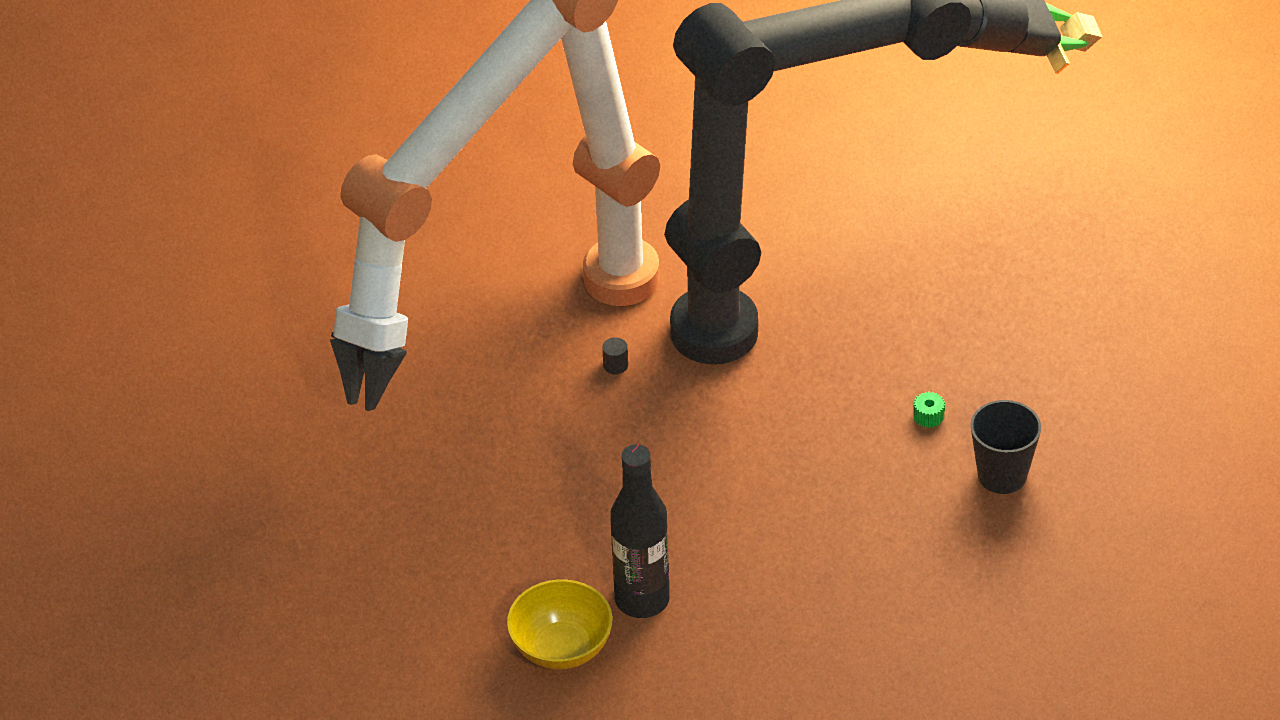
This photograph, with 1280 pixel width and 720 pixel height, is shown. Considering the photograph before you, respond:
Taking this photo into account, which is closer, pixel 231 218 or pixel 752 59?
pixel 752 59

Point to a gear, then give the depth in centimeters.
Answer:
[929,409], 395.9 centimeters

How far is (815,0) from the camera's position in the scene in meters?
4.477

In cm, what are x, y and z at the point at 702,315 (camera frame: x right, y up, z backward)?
(7.1, 5.1, -401.8)

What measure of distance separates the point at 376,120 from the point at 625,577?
33.65 inches

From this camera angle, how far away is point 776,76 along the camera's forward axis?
4381mm

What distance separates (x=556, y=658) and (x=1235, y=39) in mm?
1280

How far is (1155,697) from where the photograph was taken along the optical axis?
3700 mm

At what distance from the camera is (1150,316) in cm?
408.0

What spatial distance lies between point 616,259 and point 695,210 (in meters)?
0.199

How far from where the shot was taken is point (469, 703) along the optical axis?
3.720 m

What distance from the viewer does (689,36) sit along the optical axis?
3761mm

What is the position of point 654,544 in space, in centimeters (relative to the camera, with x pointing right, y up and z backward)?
(1.5, -19.5, -371.1)

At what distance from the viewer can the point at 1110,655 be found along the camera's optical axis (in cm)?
374.0

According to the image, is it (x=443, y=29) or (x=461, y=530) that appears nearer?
(x=461, y=530)

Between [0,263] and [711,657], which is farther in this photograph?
[0,263]

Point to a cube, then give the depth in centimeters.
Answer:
(1081, 29), 406.1 centimeters

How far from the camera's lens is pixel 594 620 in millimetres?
3772

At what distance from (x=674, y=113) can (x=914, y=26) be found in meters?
0.564
